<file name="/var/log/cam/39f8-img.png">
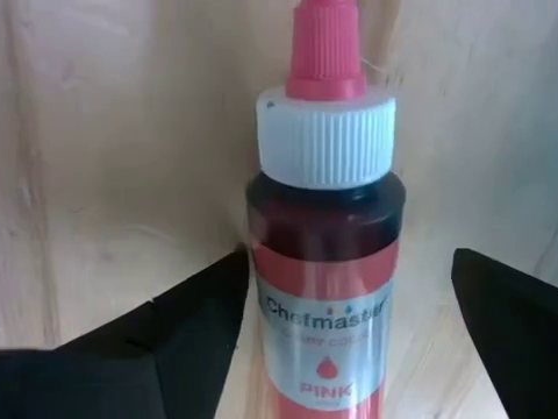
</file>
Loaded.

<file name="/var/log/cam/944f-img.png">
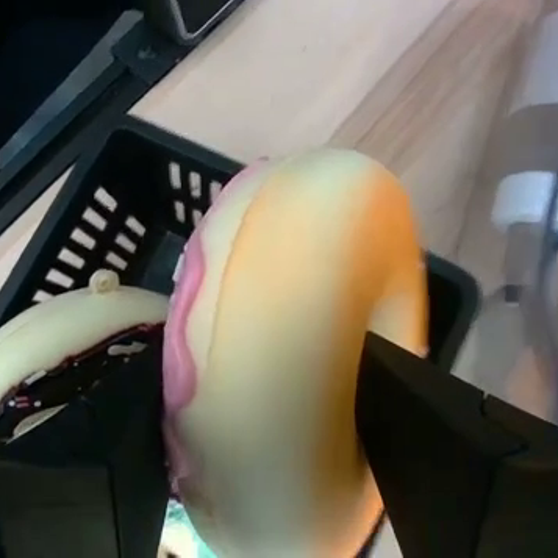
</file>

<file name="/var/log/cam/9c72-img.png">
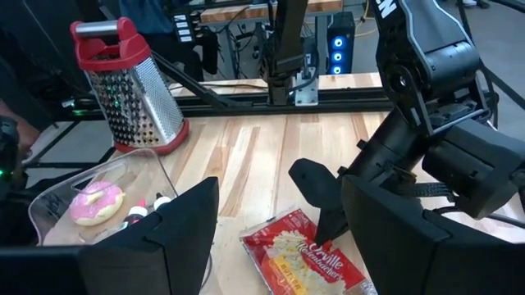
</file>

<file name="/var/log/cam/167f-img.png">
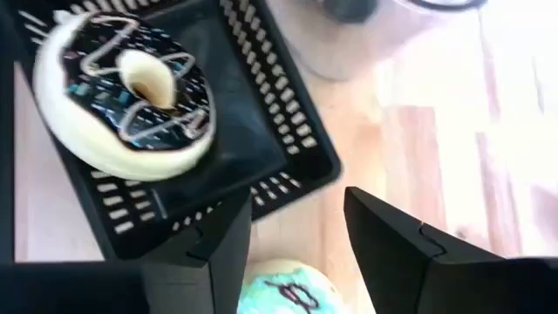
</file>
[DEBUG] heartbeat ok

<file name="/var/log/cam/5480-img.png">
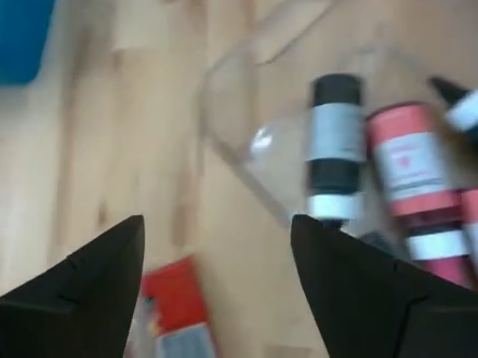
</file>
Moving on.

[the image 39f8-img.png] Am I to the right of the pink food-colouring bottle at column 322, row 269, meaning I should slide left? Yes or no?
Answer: Yes
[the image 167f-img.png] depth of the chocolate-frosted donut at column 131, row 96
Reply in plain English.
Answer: Looks like 126 millimetres.
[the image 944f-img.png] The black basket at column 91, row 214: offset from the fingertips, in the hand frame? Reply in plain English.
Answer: About 55 millimetres left, 16 millimetres up and 65 millimetres forward.
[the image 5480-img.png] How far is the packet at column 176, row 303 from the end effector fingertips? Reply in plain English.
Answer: 159 millimetres, roughly.
